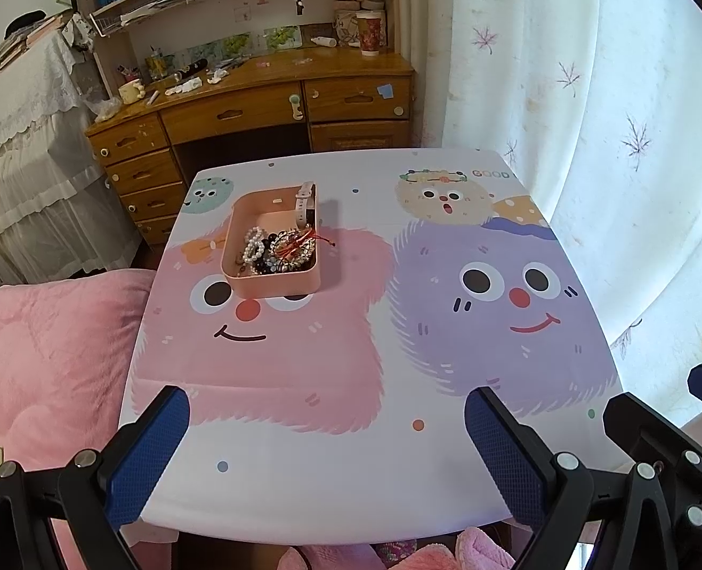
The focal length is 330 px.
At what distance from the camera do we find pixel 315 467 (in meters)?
0.294

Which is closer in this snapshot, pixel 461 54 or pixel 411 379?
pixel 411 379

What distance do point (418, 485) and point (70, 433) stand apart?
619mm

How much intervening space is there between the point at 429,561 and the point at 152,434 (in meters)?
0.223

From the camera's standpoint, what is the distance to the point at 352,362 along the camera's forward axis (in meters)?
0.366

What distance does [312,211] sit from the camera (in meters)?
0.474

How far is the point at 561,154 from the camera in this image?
1.418ft

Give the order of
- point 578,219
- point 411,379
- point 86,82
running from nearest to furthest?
point 411,379 < point 578,219 < point 86,82

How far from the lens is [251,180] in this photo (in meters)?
0.593

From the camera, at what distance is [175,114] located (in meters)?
0.871

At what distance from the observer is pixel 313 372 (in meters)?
0.360

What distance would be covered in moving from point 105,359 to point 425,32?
1.160 meters

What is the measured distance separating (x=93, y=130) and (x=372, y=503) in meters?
1.357

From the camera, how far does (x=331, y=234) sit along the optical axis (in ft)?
1.612

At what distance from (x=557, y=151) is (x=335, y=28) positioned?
3.717ft

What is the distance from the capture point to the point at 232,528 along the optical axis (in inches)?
9.79

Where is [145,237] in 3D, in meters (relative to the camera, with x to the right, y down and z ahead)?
(-0.938, -0.229, 1.285)

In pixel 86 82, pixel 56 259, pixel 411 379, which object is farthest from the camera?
pixel 56 259

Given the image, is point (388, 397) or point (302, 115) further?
point (302, 115)

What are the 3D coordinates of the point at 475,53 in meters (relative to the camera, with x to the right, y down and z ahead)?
(0.271, -0.483, 0.523)

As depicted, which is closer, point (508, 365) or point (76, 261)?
point (508, 365)

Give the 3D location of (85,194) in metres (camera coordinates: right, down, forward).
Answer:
(-1.062, -0.386, 0.970)

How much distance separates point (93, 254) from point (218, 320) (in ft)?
4.200
